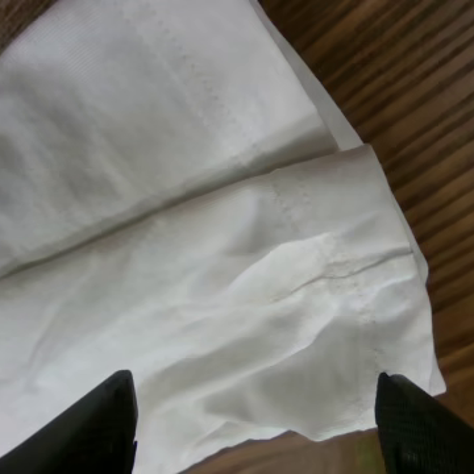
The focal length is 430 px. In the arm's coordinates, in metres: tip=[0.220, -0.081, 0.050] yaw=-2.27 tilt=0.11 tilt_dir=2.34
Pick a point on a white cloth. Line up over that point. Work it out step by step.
White cloth: pixel (236, 290)
Where the gripper would land: (268, 254)
Error right in the picture ≈ -0.011 m
Error up in the picture ≈ -0.015 m
Picture right, in the arm's axes = (cos(yaw), sin(yaw)) = (cos(-2.27), sin(-2.27)) = (-0.644, -0.765)
Picture up, in the arm's axes = (-sin(yaw), cos(yaw)) = (0.765, -0.644)
Move = error right * picture right + error up * picture up = -0.011 * (-0.644, -0.765) + (-0.015) * (0.765, -0.644) = (-0.004, 0.018) m
New position = tip + move = (0.220, -0.081) + (-0.004, 0.018) = (0.216, -0.063) m
Length of the move = sqrt((-0.004)^2 + 0.018^2) = 0.018 m
Lined up to begin with (within 0.02 m)? 0.018 < 0.02, so yes
